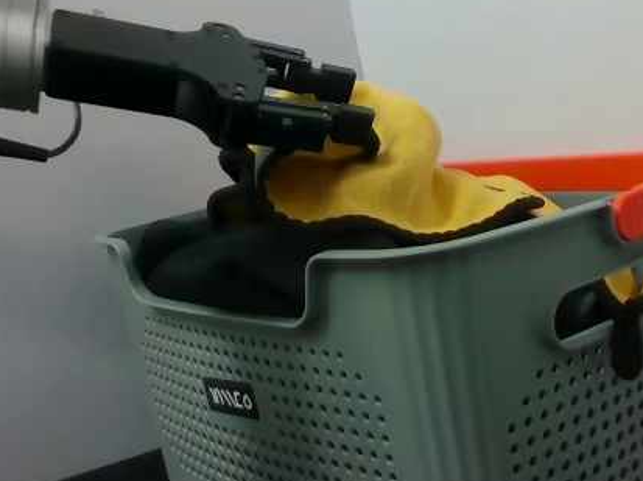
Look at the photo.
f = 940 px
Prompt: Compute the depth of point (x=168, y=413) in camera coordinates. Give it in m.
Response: Approx. 0.622 metres.

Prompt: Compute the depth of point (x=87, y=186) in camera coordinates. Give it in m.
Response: Approx. 0.736 metres.

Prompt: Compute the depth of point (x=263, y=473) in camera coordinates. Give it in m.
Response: Approx. 0.535 metres.

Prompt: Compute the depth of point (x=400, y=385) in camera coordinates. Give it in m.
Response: Approx. 0.430 metres.

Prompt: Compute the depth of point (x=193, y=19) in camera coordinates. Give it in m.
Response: Approx. 0.761 metres.

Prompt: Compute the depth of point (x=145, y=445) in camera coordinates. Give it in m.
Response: Approx. 0.767 metres.

